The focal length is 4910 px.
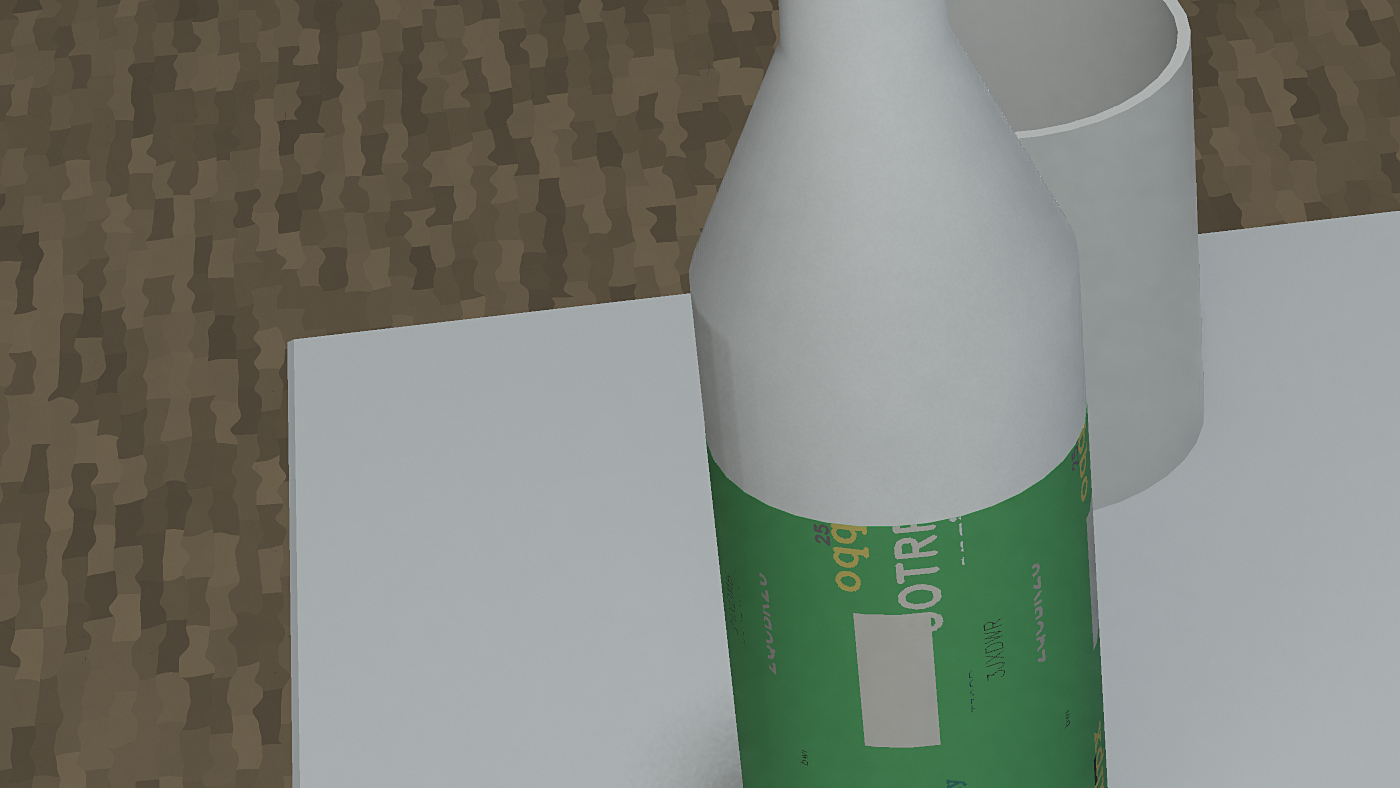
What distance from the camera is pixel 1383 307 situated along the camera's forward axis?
4.126 feet

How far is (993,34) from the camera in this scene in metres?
1.217

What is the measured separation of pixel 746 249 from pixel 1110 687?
0.243 m

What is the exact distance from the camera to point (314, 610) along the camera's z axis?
119.1 cm

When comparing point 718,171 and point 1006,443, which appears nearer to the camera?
point 1006,443

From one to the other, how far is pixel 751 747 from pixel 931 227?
13.7 cm

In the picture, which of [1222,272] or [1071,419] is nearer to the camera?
[1071,419]

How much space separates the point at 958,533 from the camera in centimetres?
94.7

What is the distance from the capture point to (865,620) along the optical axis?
958 millimetres

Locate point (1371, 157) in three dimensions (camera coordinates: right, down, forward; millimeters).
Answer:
(416, -147, 3041)

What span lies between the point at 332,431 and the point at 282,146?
6.329 ft

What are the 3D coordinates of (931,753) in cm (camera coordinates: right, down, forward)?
(4.6, 7.2, 97.6)

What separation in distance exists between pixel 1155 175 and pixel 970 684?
225 mm

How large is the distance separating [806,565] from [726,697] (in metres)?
0.197

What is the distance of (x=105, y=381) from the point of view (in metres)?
2.960

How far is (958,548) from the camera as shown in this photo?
0.949m

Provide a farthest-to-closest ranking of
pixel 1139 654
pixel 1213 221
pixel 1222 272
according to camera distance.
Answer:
pixel 1213 221
pixel 1222 272
pixel 1139 654

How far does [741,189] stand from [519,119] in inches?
88.26

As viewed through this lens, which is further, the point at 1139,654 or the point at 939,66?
the point at 1139,654

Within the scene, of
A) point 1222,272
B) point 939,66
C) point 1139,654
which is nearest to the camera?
point 939,66

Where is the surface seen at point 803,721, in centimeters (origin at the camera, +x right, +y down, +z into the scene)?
(2.1, 6.5, 98.1)

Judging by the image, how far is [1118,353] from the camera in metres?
1.175

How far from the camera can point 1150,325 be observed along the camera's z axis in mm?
1177
